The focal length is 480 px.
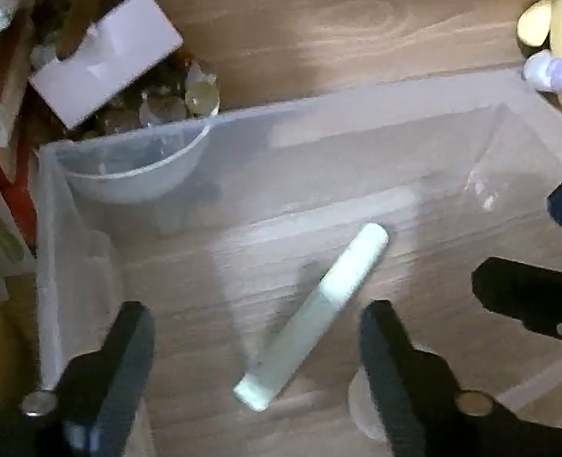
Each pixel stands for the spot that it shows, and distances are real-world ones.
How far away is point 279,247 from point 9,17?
0.572ft

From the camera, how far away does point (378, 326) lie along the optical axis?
108mm

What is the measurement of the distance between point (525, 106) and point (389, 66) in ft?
0.46

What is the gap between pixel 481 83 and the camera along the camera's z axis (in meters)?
0.24

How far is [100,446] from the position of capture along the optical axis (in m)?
0.07

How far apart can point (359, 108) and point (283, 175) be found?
0.05 metres

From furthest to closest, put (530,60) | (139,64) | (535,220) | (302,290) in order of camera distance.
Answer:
(530,60)
(535,220)
(302,290)
(139,64)

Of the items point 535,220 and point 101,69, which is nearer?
point 101,69

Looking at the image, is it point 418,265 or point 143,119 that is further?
point 418,265

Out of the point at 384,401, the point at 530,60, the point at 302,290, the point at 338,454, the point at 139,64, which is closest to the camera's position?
the point at 384,401

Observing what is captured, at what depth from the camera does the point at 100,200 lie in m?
0.22

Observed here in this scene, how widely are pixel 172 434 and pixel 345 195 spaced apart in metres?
0.16

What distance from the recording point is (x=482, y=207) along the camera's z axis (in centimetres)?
27.9

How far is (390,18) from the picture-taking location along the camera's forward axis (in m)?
0.32

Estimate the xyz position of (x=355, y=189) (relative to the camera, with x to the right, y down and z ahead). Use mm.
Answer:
(44, -23, 272)

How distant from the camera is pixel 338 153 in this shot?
0.25m

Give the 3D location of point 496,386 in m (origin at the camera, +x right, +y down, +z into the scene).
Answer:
(0.104, 0.077, 0.204)

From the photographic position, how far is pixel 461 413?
76 mm

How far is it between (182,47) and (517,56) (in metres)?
0.31

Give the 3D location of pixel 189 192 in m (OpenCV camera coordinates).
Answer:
(-0.046, -0.018, 0.235)

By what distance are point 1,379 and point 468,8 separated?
1.312 ft

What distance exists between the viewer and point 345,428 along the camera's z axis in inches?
7.61

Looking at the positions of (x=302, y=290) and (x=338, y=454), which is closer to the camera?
(x=338, y=454)
